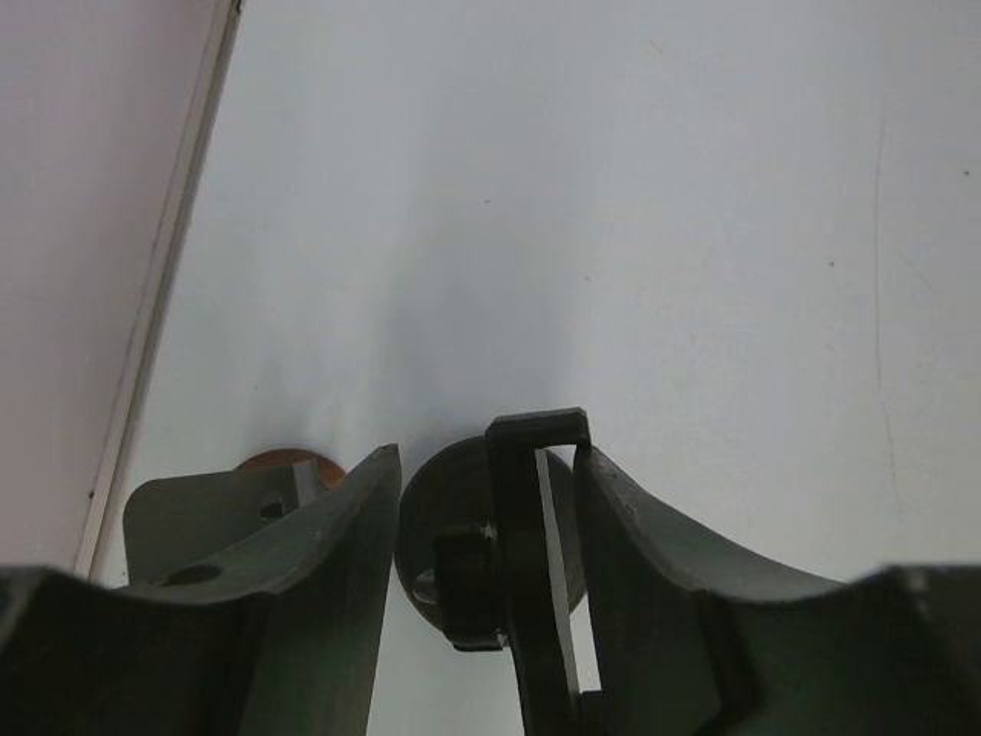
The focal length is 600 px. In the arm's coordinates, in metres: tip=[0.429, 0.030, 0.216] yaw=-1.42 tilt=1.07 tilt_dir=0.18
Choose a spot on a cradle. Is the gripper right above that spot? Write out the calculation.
Cradle: at (514, 537)
Where the gripper would land: (488, 444)
Offset right in the picture ≈ 0.006 m
Offset up in the picture ≈ -0.023 m
Picture right, in the arm's axes = (cos(yaw), sin(yaw)) = (cos(-1.42), sin(-1.42)) = (0.150, -0.989)
Picture up, in the arm's axes = (-sin(yaw), cos(yaw)) = (0.989, 0.150)
Move = offset right × picture right + offset up × picture up = 0.006 × (0.150, -0.989) + (-0.023) × (0.989, 0.150) = (-0.022, -0.009) m
Target = tip + move = (0.429, 0.030) + (-0.022, -0.009) = (0.407, 0.021) m
Distance to move = √((-0.022)² + (-0.009)²) = 0.024 m
Lined up (within 0.02 m)? 0.024 ≥ 0.02, so no
